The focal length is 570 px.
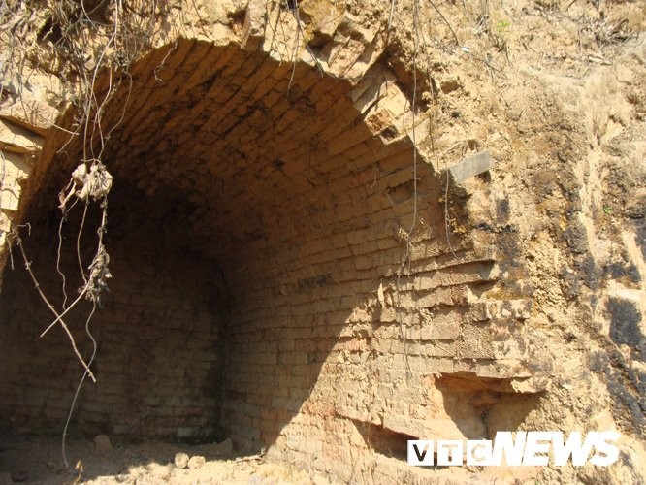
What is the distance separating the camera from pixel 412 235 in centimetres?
400

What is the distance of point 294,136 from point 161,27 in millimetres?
1324

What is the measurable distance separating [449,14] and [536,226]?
1.67 m

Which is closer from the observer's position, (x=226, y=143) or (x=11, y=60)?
(x=11, y=60)

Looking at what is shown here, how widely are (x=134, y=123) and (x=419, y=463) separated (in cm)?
313

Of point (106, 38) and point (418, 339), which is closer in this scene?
point (106, 38)

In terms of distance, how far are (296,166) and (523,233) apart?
182cm

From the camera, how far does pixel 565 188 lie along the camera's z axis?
3.68 meters

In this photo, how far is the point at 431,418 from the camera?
373 centimetres

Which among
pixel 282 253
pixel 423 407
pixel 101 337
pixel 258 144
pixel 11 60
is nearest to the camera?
pixel 11 60

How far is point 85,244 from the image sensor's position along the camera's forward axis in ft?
20.6

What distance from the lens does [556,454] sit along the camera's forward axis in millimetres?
3271

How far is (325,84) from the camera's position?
12.4ft

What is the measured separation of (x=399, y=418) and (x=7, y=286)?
13.8 feet

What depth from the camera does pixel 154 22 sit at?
3227 mm

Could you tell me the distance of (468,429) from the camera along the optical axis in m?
3.69

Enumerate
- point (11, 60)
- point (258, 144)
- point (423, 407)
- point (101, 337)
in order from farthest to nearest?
point (101, 337)
point (258, 144)
point (423, 407)
point (11, 60)

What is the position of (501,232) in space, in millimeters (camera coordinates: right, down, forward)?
(1138, -65, 3635)

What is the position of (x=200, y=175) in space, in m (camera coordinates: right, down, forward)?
(-1.11, -0.61, 5.15)

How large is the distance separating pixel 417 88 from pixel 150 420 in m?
4.70

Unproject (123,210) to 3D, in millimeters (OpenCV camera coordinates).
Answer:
(-2112, -334, 6055)

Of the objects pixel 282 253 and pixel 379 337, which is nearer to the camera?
pixel 379 337

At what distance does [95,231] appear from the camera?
630cm
